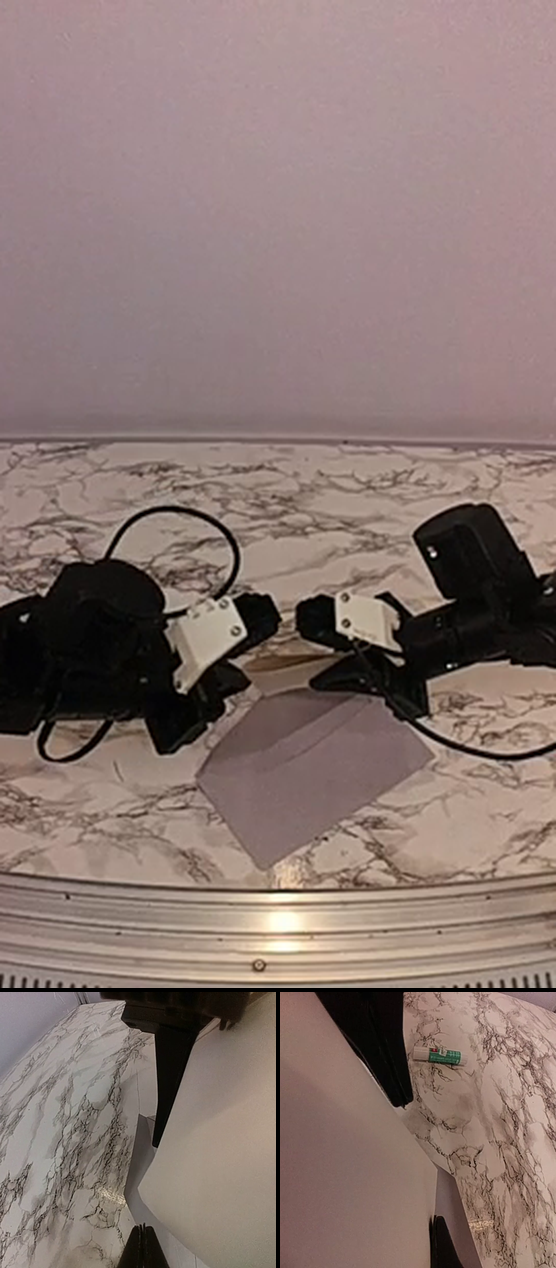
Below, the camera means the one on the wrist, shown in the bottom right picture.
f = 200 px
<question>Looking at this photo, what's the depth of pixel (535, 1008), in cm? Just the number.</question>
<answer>48.2</answer>
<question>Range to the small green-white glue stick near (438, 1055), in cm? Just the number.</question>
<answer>27.6</answer>
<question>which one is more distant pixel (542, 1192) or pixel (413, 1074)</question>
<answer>pixel (413, 1074)</answer>
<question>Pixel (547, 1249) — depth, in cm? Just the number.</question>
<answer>17.6</answer>
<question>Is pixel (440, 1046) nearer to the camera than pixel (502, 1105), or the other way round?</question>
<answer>pixel (502, 1105)</answer>
